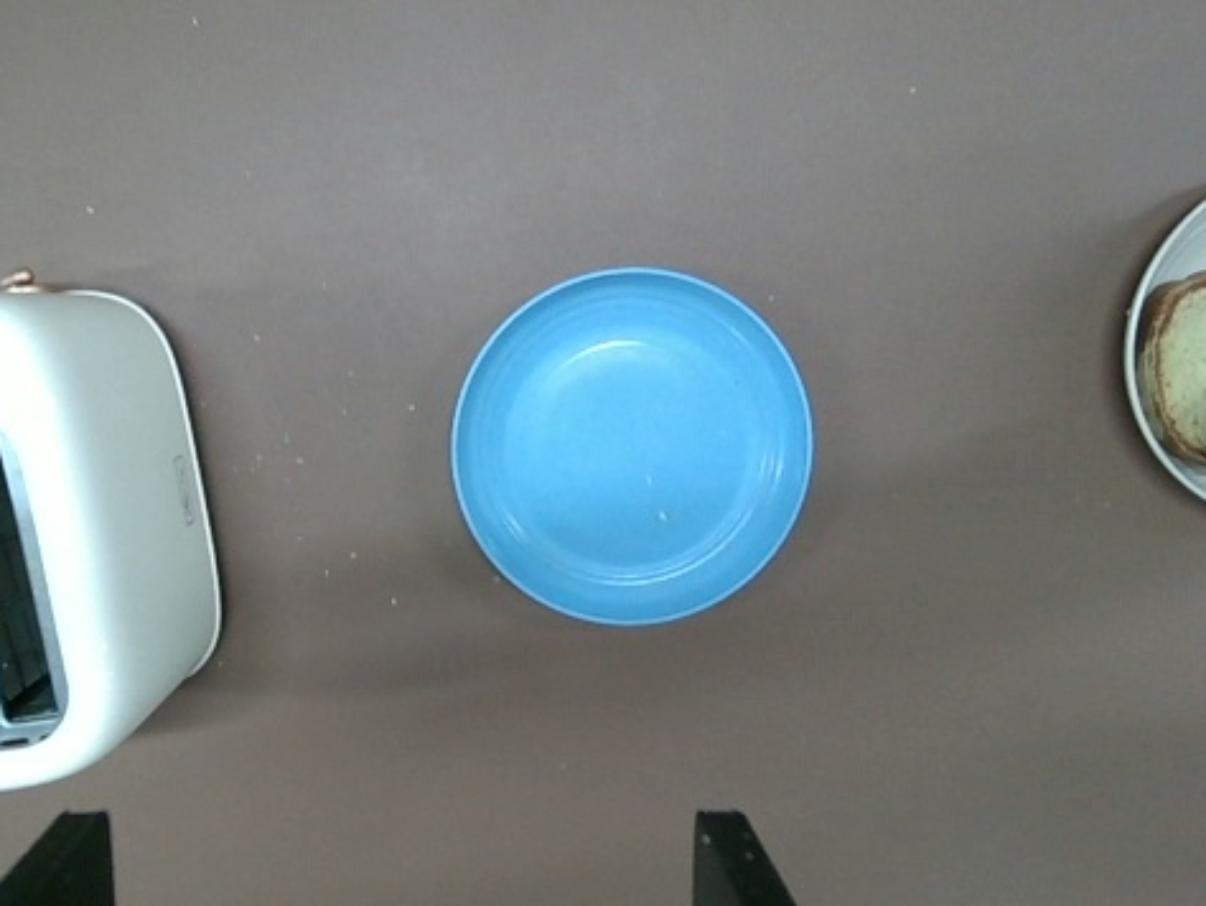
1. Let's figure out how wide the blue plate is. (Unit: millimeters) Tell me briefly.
200 mm or so.
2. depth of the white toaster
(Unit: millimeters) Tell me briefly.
Close to 464 mm.
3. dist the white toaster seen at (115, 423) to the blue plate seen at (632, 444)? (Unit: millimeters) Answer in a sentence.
They're about 277 mm apart.
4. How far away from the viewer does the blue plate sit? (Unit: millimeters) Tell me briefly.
Roughly 562 mm.
